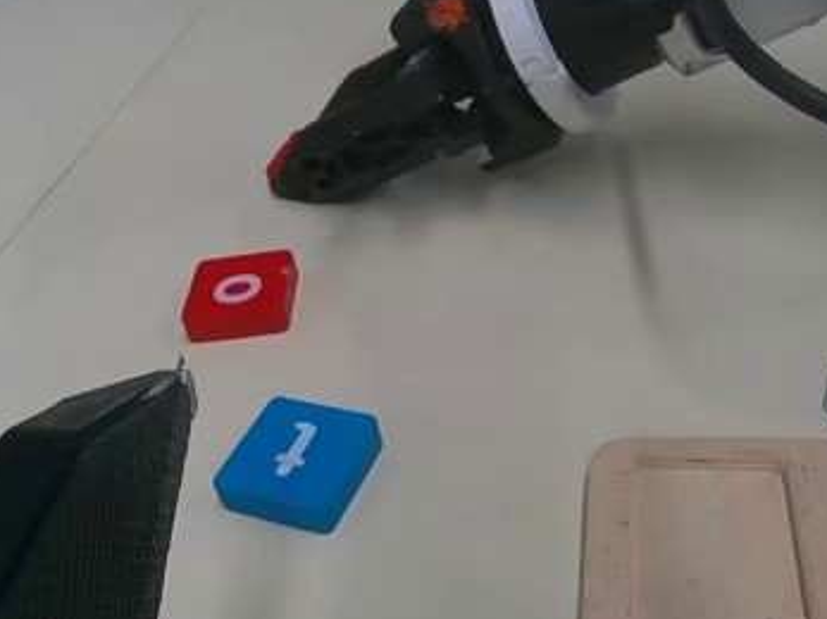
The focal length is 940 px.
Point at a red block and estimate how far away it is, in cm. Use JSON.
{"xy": [239, 298], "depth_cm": 28.9}
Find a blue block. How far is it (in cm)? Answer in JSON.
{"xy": [299, 467], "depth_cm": 22.7}
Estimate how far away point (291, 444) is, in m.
0.235
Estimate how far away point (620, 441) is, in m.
0.221
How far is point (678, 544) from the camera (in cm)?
19.6
